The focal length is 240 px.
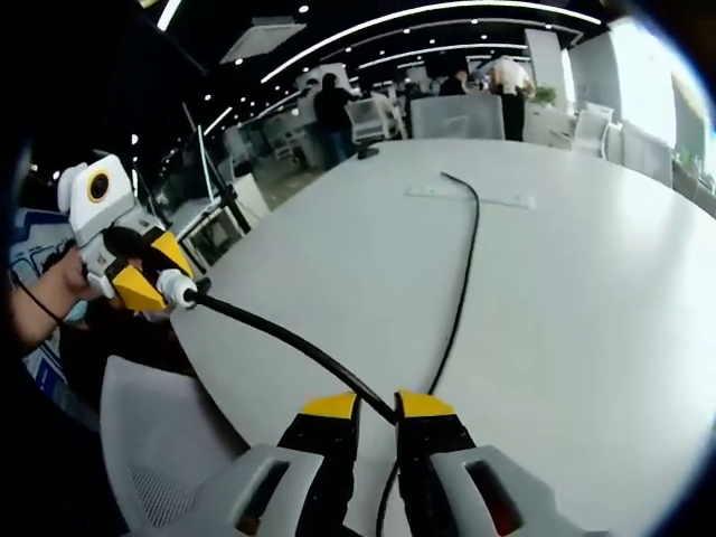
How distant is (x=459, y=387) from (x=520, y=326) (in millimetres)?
106

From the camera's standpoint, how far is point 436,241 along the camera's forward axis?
15.37 inches

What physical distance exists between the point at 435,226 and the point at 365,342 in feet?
0.843

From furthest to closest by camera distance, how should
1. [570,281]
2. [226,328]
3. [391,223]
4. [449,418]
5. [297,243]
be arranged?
[297,243] → [391,223] → [226,328] → [570,281] → [449,418]

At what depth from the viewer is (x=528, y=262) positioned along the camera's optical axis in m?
0.299

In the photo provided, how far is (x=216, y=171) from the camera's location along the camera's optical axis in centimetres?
61.9

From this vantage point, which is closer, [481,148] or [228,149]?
[481,148]

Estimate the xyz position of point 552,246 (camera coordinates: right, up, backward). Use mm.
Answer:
(302, 52, -303)

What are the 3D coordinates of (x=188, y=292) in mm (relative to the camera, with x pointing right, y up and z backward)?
(-106, -8, -110)

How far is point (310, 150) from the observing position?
3746 millimetres

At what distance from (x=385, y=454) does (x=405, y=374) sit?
0.092 meters

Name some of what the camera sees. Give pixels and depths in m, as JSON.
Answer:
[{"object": "gland", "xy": [173, 291], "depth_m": 0.106}]

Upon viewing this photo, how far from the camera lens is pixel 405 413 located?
8.1 cm

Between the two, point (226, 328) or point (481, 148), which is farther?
point (481, 148)

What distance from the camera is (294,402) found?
246mm

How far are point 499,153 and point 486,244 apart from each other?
1.778ft

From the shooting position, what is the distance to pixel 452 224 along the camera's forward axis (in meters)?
0.415

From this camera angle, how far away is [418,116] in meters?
0.943
